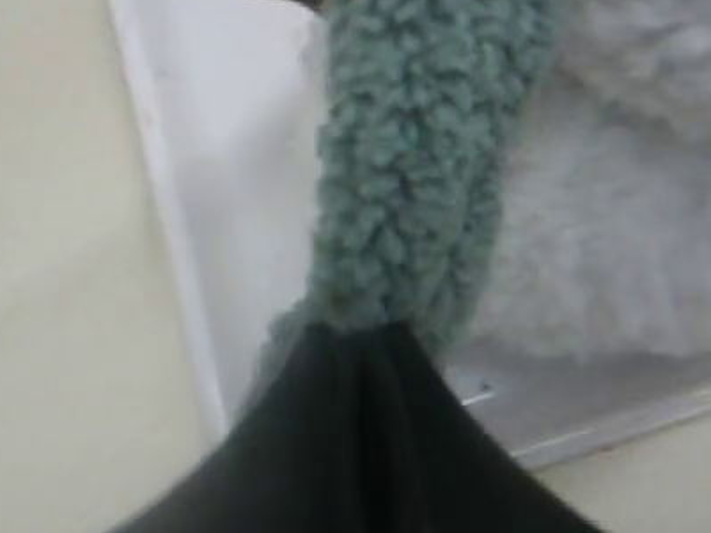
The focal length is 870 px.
1. I'm checking: the surface at [192, 282] further than 18 cm from the camera?
Yes.
2. Is the surface at [490, 80] or the surface at [470, 358] the nearer one?
The surface at [490, 80].
3. Depth of the surface at [637, 487] from the viewer? Measure in cm. Round it.
23 cm.
4. Depth check: which is nearer the camera, the surface at [194, 218] or the surface at [573, 319]?
The surface at [573, 319].
